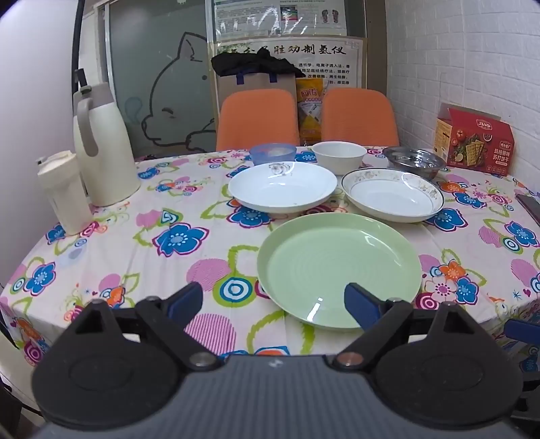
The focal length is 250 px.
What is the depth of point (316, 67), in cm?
127.7
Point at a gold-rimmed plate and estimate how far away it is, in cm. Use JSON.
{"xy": [393, 194], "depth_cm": 40.8}
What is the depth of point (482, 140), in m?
0.467
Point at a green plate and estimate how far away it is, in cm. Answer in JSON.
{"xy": [338, 267], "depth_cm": 27.4}
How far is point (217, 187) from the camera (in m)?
0.470
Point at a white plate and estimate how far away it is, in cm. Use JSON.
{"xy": [284, 186], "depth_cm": 45.8}
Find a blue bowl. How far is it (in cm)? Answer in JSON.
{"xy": [272, 153], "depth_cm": 52.1}
